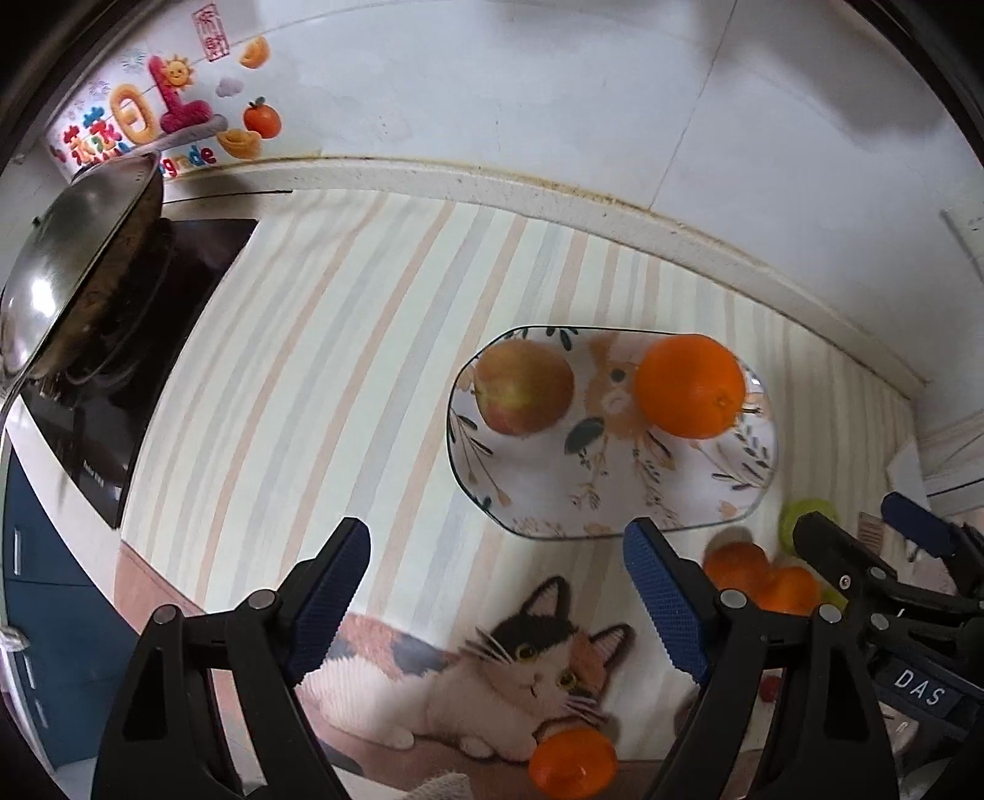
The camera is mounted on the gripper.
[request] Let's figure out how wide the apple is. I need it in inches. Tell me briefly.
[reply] Somewhere near 2.5in.
